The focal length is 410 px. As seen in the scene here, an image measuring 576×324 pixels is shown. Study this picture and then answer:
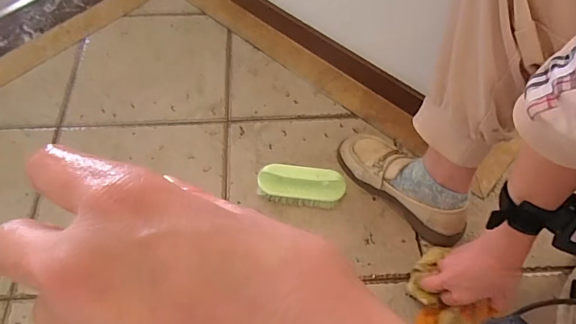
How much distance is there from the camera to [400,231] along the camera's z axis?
2.129 feet

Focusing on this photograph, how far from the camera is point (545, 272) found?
24.09 inches

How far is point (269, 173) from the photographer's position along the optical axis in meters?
0.64

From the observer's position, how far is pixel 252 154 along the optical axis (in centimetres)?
72.1

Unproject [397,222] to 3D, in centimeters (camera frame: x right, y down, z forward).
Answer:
(17.6, 9.8, 65.8)

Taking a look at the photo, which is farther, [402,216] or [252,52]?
[252,52]

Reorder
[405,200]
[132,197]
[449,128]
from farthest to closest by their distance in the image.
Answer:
[405,200] > [449,128] > [132,197]

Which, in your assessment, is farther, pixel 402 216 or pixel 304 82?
pixel 304 82

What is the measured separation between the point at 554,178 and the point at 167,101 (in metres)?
0.64

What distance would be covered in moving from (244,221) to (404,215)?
59.0cm

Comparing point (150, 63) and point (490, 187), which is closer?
point (490, 187)

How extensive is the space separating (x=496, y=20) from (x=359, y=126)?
1.199 feet

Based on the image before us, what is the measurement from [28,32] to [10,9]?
0.13 metres

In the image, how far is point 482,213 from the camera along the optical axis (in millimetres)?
666

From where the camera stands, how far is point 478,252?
0.49 metres

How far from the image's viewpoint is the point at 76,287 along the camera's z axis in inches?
3.91

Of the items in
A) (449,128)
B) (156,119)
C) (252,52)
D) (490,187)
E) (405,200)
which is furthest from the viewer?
(252,52)

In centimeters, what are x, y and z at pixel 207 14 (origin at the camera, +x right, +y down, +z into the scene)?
(-18.2, -33.4, 92.9)

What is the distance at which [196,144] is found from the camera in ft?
2.40

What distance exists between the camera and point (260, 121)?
0.76m

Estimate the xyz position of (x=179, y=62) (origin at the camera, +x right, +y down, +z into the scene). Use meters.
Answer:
(-0.224, -0.205, 0.843)

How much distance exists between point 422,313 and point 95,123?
63.7 centimetres

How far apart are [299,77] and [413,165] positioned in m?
0.33
